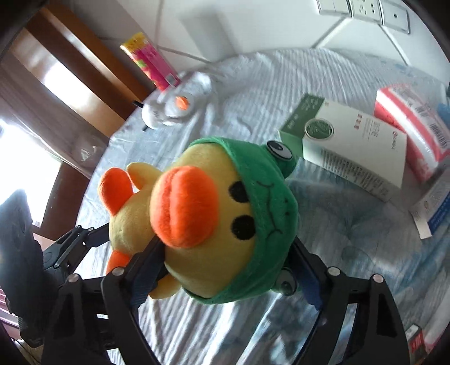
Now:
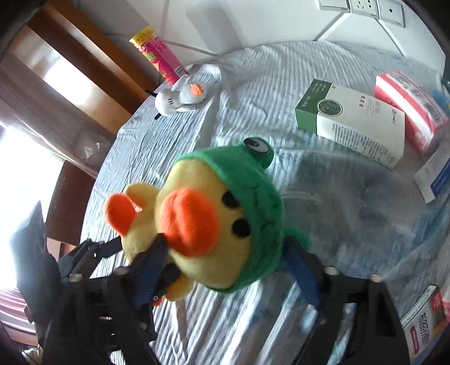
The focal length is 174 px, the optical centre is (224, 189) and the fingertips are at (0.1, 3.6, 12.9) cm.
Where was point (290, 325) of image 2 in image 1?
[258, 355]
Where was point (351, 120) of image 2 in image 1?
[343, 145]
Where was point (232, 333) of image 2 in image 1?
[204, 354]
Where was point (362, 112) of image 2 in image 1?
[357, 135]
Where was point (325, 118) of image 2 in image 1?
[312, 143]
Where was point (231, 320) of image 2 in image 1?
[202, 343]
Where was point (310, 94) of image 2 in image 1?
[298, 112]
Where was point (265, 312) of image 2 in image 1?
[235, 341]
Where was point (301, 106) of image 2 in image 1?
[286, 127]
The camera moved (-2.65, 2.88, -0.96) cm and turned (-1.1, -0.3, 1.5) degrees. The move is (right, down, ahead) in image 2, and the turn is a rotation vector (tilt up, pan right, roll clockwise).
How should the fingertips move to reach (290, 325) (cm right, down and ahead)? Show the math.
In image 1: (258, 355)
Lens distortion: too large to triangulate
Depth ~ 12.2 cm
Right of the camera ~ 6.4 cm
Down from the camera ~ 13.4 cm
Offset = (right, down, depth) - fingertips = (6.4, 13.4, 12.2) - (0.1, 3.6, 12.9) = (6.3, 9.8, -0.7) cm
Is that point where the fingertips would close? no
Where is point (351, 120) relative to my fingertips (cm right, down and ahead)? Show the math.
In image 1: (343, 145)
Lens distortion: too large to triangulate
Depth ~ 13.9 cm
Right of the camera ~ 13.8 cm
Down from the camera ~ -7.5 cm
Offset = (right, down, depth) - fingertips = (13.8, -7.5, 13.9) - (0.1, 3.6, 12.9) = (13.7, -11.1, 1.0) cm
Is that point where the fingertips would close? no
